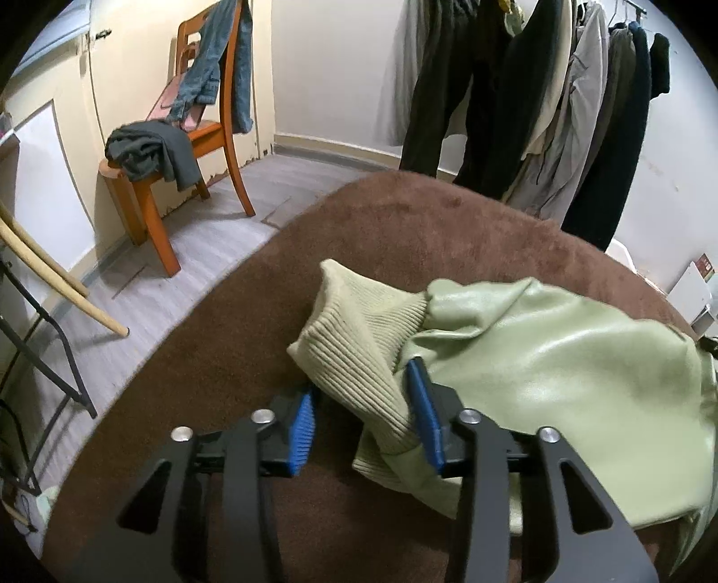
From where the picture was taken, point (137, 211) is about 766 millimeters away.
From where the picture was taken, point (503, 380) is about 108 millimeters away.
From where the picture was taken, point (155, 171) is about 490 millimeters away.
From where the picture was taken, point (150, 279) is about 734 millimeters away.
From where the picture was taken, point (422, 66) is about 472 millimeters away.
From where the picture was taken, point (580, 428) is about 89 millimeters away.
